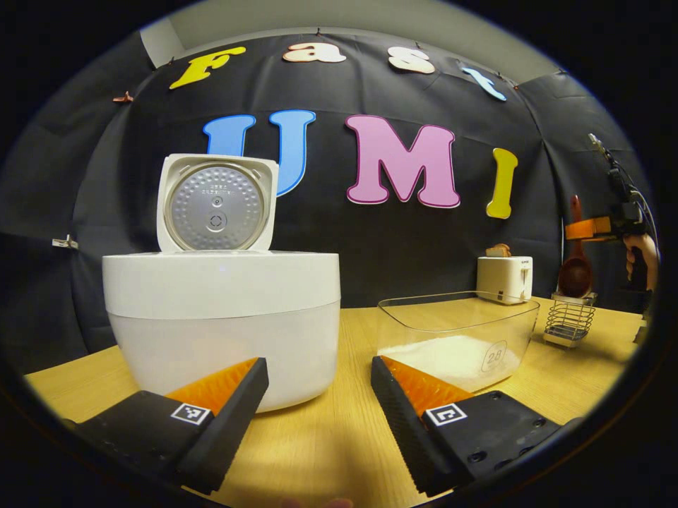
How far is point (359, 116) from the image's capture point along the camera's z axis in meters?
0.532

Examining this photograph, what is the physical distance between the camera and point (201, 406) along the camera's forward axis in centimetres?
6.4

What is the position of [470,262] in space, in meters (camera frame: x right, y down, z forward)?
(0.445, 0.028, 0.670)

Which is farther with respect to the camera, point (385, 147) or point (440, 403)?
point (385, 147)

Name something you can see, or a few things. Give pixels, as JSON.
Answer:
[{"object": "chopstick holder", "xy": [567, 321]}, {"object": "table", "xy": [321, 437]}, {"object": "rice container", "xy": [459, 335]}, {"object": "rice cooker", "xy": [222, 317]}]

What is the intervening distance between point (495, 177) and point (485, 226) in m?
0.206

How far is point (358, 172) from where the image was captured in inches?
22.13

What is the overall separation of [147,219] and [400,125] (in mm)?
817

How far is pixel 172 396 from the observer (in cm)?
6.5

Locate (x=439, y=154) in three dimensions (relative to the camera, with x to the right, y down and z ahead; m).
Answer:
(0.303, -0.332, 0.563)

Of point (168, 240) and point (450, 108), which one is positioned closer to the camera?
point (168, 240)

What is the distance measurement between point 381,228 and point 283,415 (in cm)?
54.2

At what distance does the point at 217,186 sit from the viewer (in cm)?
35.1

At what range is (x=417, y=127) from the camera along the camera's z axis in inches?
21.70

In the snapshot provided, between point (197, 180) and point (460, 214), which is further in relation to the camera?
point (460, 214)

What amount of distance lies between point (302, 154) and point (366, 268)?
1.299 feet

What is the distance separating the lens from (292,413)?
0.179 meters

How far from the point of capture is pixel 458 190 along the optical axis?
1.973ft
